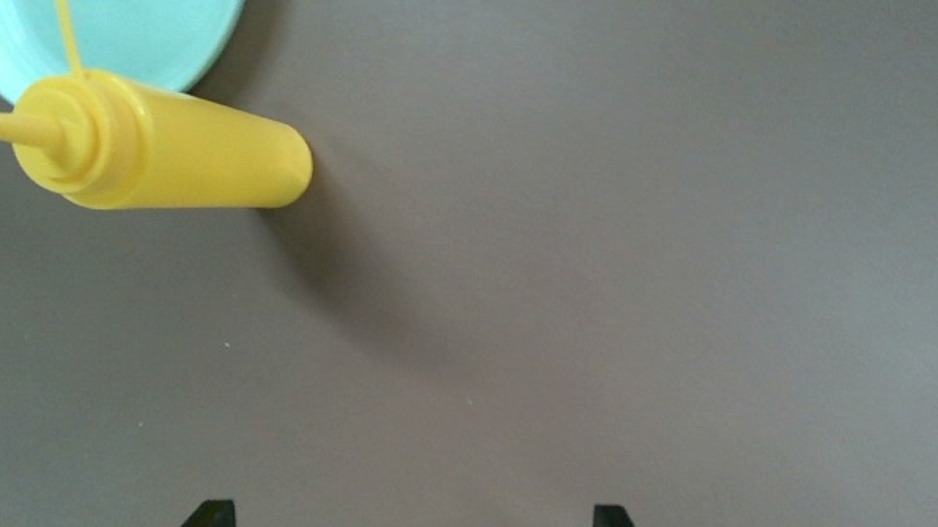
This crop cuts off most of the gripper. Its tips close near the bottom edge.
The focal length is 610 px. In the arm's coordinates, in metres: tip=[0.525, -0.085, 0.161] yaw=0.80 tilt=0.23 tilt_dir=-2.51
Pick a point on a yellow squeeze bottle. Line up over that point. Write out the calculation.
Yellow squeeze bottle: at (107, 140)
Going straight down, the gripper lands at: (506, 384)
Offset right in the picture ≈ -0.107 m
Offset up in the picture ≈ 0.108 m
Picture right, in the arm's axes = (cos(yaw), sin(yaw)) = (cos(0.80), sin(0.80)) = (0.697, 0.717)
Picture up, in the arm's axes = (-sin(yaw), cos(yaw)) = (-0.717, 0.697)
Move = offset right × picture right + offset up × picture up = -0.107 × (0.697, 0.717) + 0.108 × (-0.717, 0.697) = (-0.152, -0.001) m
New position = tip + move = (0.525, -0.085) + (-0.152, -0.001) = (0.373, -0.086) m
Distance to move = √((-0.152)² + (-0.001)²) = 0.152 m
Lined up to begin with (within 0.02 m)? 0.152 ≥ 0.02, so no
